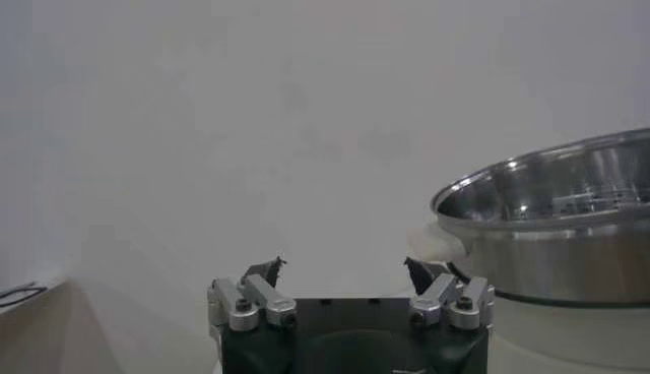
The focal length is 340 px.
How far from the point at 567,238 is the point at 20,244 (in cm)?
84.1

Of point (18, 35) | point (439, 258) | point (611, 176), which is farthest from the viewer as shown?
point (18, 35)

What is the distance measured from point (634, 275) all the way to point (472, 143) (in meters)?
0.45

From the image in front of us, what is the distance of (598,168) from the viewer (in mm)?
419

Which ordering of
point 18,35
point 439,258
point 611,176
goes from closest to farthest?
1. point 439,258
2. point 611,176
3. point 18,35

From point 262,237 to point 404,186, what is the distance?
298 mm

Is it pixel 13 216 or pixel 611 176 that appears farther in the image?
pixel 13 216

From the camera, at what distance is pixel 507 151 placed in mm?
658

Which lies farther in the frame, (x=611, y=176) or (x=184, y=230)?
(x=184, y=230)

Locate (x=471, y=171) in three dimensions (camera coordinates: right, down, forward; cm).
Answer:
(28.9, -3.4, 66.3)

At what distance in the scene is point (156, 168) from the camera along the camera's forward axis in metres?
0.62

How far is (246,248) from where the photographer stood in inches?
25.96

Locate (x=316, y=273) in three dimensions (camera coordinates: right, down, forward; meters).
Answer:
(-0.021, 0.173, 0.680)

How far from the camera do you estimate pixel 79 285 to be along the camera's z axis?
2.109 feet

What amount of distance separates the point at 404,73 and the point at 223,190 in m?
0.41

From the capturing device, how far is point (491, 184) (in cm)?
45.4

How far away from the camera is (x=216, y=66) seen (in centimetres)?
60.0

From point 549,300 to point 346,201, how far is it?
1.381 feet

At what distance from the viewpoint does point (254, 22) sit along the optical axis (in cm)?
59.2

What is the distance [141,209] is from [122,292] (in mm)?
173

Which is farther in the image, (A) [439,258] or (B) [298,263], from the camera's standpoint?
(B) [298,263]

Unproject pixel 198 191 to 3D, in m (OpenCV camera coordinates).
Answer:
(-0.243, 0.006, 0.633)

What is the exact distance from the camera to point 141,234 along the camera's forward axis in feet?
2.09
